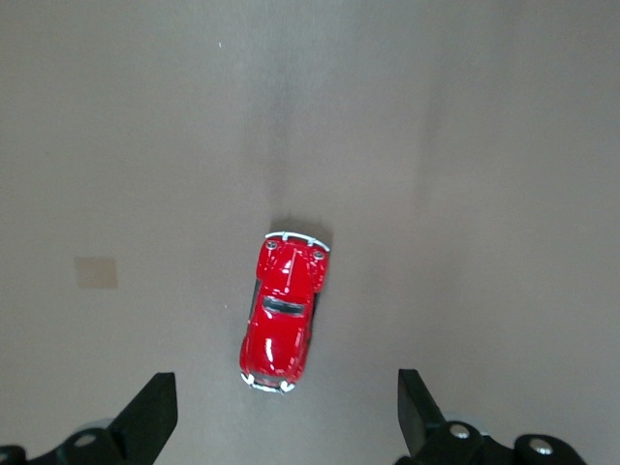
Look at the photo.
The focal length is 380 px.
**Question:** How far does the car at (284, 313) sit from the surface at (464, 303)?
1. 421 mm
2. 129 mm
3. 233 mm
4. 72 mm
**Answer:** 2

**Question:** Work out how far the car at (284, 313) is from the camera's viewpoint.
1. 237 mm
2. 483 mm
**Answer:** 1

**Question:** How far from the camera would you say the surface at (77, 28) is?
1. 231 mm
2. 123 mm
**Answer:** 1

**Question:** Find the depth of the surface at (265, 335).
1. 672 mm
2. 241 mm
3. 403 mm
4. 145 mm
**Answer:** 2

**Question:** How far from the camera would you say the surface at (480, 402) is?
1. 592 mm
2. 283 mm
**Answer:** 2

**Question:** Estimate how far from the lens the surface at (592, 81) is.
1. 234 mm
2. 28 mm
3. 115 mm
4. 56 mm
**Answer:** 1

